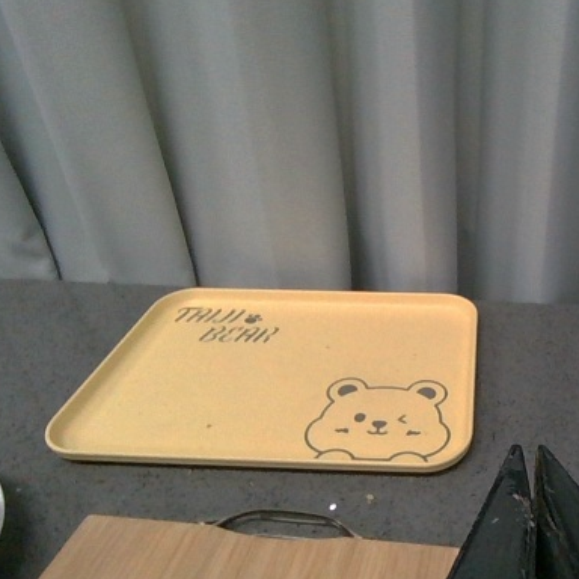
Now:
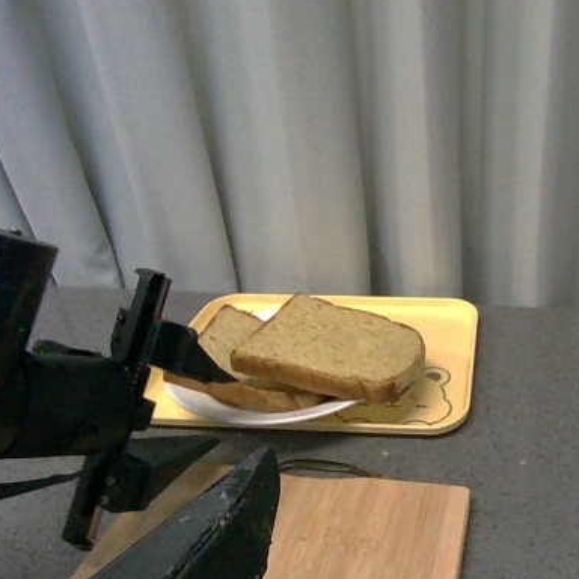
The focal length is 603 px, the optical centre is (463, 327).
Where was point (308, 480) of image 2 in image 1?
[273, 541]
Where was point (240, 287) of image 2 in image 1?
[198, 278]
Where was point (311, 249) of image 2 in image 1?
[280, 237]
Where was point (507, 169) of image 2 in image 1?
[512, 143]
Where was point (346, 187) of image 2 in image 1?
[320, 164]
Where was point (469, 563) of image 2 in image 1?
out of view
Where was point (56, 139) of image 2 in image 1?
out of view
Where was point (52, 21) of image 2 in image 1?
out of view
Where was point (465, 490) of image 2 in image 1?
hidden
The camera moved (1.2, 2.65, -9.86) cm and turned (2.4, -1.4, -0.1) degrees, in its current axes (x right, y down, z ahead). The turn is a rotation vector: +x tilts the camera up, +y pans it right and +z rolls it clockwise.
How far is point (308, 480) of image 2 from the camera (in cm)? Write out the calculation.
Match in image 1: (273, 541)
Lens distortion: small
Without the rotation = (273, 541) rotated by (-2.4, 1.4, 0.1) degrees = (286, 568)
Shift in y = 568 - 480 = 88 px
Pixels from centre = 568 - 327 = 241 px
Depth = (focal length * move down - pixels from centre * move ahead) / shift = (603 * 2.65 - 241 * (-9.86)) / 88 = (1597.95 - (-2376.26)) / 88 = 3974.21 / 88 = 45.2 cm
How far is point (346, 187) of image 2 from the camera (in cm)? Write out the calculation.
Match in image 1: (320, 164)
Lens distortion: small
Without the rotation = (320, 164) rotated by (-2.4, 1.4, 0.1) degrees = (337, 191)
Shift in x = 337 - 346 = -9 px, too small to triangulate
Depth: about 66.6 cm
